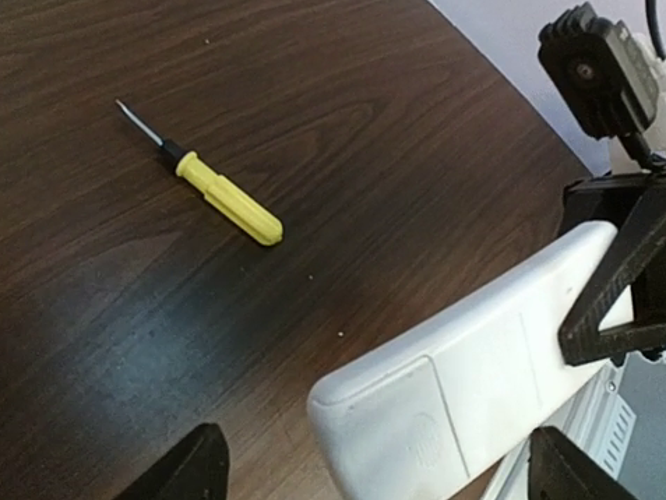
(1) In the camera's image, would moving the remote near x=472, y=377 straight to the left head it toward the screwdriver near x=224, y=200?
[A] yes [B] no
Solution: A
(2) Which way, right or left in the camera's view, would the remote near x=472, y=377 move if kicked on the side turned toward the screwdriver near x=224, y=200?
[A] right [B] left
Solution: A
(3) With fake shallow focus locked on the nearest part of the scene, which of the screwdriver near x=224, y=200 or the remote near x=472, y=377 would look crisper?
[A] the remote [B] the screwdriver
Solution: A
